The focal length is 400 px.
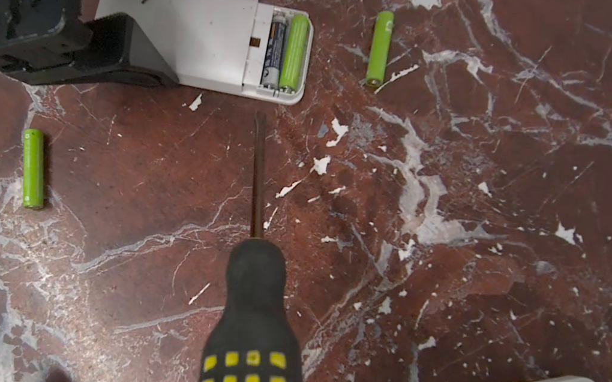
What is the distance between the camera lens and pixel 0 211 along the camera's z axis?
21.1 cm

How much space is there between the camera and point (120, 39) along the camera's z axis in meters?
0.163

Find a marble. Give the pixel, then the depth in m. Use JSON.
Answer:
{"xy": [102, 188], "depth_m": 0.223}

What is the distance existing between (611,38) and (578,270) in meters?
0.140

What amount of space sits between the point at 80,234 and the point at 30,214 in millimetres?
32

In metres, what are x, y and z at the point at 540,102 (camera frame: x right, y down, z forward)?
(0.138, -0.050, 0.273)

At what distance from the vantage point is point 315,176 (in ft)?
0.796

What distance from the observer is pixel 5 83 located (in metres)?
0.227

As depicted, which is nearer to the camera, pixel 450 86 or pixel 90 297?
pixel 90 297

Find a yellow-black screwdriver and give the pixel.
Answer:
(252, 337)

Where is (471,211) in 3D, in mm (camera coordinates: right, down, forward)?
(92, 12, 252)

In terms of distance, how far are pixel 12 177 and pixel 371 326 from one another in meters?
0.221

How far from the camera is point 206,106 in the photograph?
0.242 meters

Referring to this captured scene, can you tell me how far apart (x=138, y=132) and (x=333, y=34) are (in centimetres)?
13.4

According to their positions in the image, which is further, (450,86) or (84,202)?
(450,86)

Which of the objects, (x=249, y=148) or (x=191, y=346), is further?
(x=249, y=148)

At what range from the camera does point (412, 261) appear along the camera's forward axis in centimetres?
24.0

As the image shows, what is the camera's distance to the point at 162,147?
0.764 ft

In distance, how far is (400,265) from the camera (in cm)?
23.9
